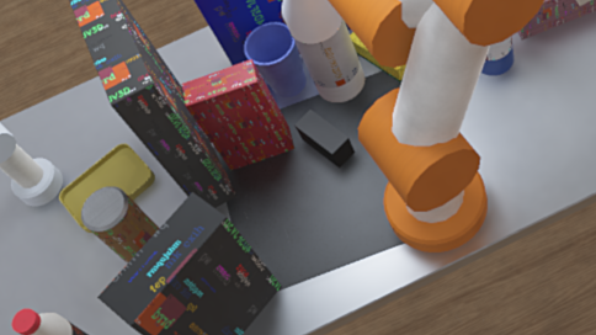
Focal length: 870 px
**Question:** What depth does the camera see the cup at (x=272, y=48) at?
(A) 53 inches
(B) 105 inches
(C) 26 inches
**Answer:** A

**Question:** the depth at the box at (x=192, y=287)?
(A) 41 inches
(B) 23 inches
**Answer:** A

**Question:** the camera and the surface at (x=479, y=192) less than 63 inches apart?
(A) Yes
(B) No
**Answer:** A

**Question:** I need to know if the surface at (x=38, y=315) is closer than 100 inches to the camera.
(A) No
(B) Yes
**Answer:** B

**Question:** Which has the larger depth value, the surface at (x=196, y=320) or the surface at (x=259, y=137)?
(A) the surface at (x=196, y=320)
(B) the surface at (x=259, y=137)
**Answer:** B

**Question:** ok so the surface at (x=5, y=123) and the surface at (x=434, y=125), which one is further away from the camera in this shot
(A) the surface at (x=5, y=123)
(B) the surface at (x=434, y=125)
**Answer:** A

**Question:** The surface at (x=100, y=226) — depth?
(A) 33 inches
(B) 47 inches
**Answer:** B

